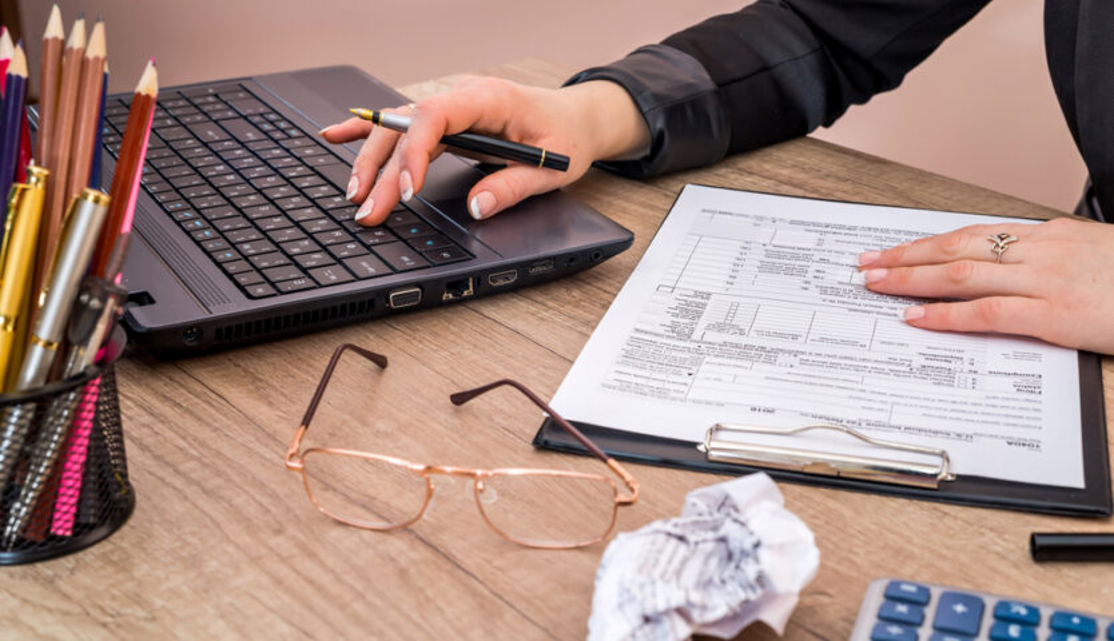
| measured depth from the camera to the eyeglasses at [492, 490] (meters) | 0.638 |
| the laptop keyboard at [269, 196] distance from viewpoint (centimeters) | 81.3 |
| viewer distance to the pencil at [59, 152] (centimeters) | 57.4 |
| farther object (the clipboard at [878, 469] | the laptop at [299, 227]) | laptop |
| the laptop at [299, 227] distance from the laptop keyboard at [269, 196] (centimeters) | 4.0 |
